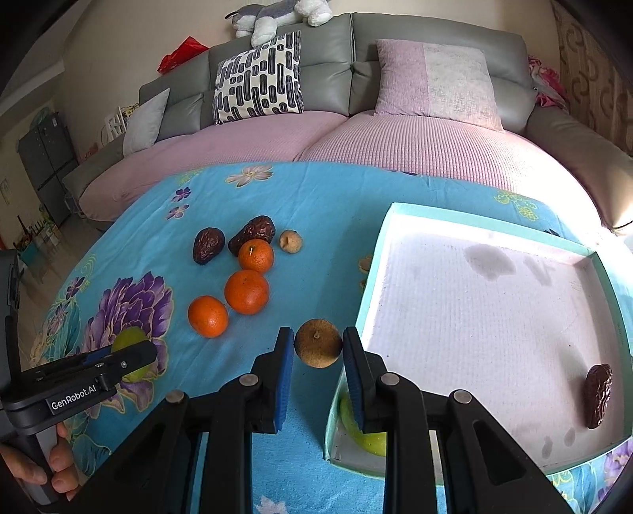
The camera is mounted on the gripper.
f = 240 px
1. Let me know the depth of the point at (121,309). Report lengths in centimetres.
around 22.1 cm
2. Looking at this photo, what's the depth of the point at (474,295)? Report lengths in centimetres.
around 17.8 cm
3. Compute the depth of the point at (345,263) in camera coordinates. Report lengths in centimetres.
around 22.9 cm
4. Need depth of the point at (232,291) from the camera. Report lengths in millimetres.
around 192 mm
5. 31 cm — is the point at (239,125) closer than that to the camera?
no
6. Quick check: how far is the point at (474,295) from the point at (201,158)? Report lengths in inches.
around 26.4 in
